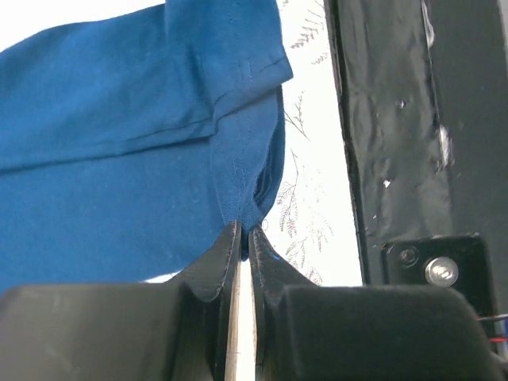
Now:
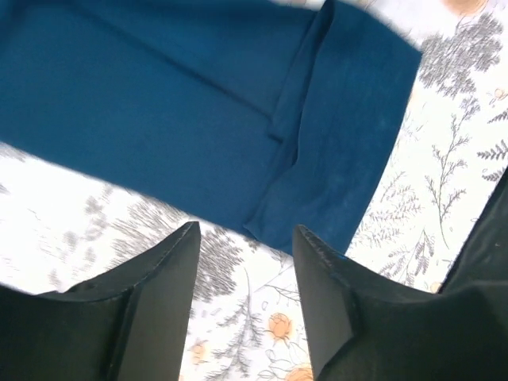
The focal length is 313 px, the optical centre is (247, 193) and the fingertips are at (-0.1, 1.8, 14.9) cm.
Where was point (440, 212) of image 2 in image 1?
[297, 126]
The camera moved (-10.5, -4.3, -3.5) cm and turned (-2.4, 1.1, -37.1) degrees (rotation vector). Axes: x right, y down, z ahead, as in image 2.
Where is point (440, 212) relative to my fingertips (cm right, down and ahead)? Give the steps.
In image 1: (297, 126)
Lens distortion: small
Corrected for the turn = (297, 126) rotated by (2.4, -1.1, 37.1) degrees = (326, 156)
Disparity in x = 326 - 440 = -114 px
Pixels from centre = 326 - 247 = 79 px
Depth = (focal length * move right - pixels from centre * move ahead) / disparity = (313 * (-10.5) - 79 * (-3.5)) / (-114) = (-3286.5 - (-276.5)) / (-114) = -3010 / (-114) = 26.4 cm
Right of the camera ~ 16.5 cm
Down from the camera ~ 1.6 cm
Offset = (right, down, depth) - fingertips = (16.5, 1.6, 26.4) - (-0.1, 1.8, 14.9) = (16.6, -0.2, 11.5) cm
Is that point where the fingertips would close? no
